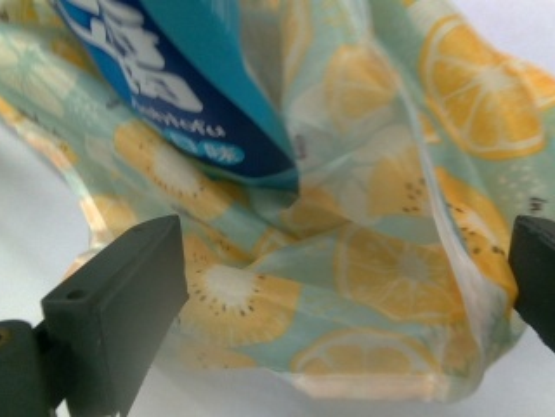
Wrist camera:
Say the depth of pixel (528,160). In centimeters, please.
Pixel (528,160) sits about 9.5 cm away.

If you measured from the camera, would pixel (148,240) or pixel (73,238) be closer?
Pixel (148,240).

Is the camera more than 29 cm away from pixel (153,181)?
no

